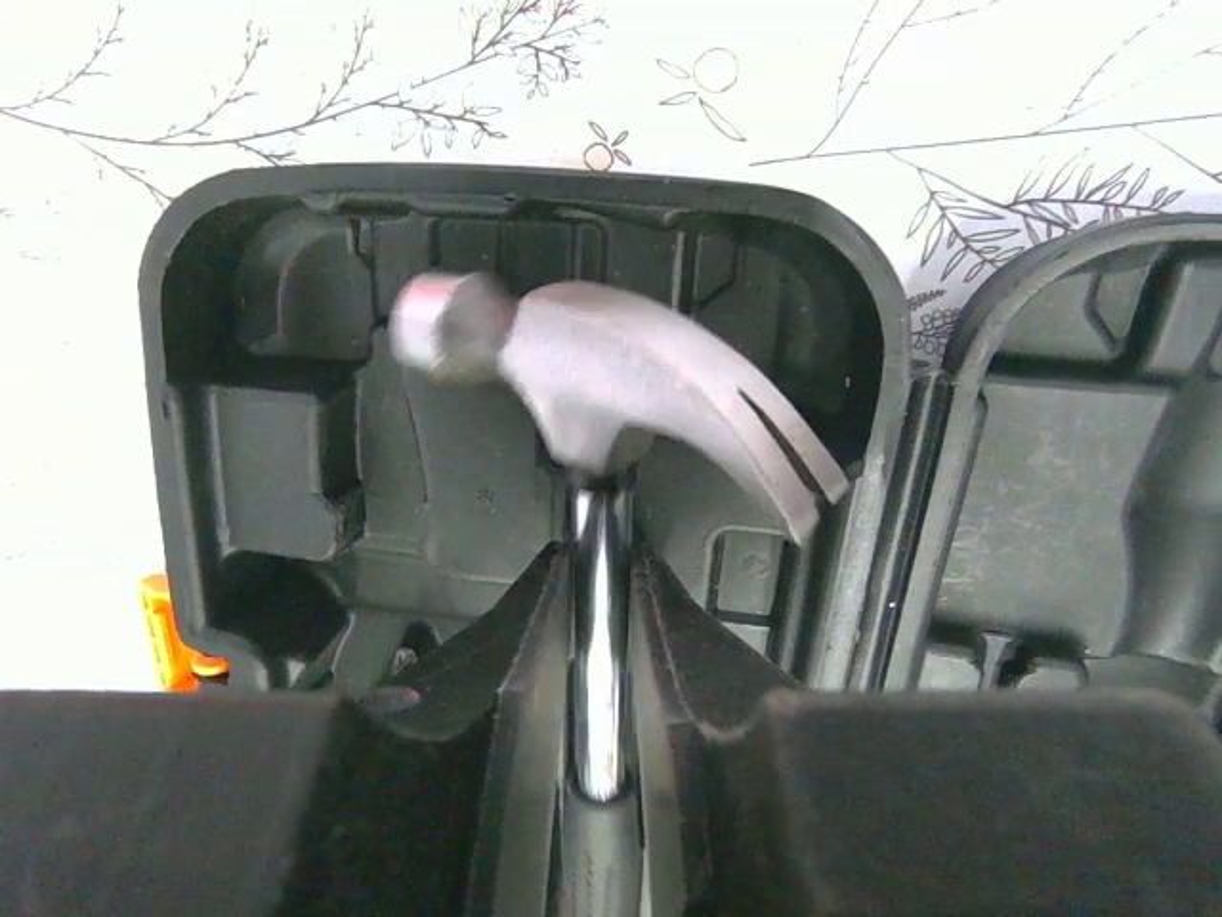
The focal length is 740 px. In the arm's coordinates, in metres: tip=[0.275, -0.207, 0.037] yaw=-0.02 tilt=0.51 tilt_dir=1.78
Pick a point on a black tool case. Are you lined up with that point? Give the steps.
Black tool case: at (1024, 533)
Going straight down, the gripper lands at: (596, 561)
Offset right in the picture ≈ 0.086 m
Offset up in the picture ≈ 0.006 m
Picture right, in the arm's axes = (cos(yaw), sin(yaw)) = (cos(-0.02), sin(-0.02)) = (1.000, -0.020)
Picture up, in the arm's axes = (-sin(yaw), cos(yaw)) = (0.020, 1.000)
Move = offset right × picture right + offset up × picture up = 0.086 × (1.000, -0.020) + 0.006 × (0.020, 1.000) = (0.086, 0.004) m
New position = tip + move = (0.275, -0.207) + (0.086, 0.004) = (0.361, -0.203) m
Length of the move = √(0.086² + 0.004²) = 0.086 m
Lined up (within 0.02 m)? 0.086 ≥ 0.02, so no
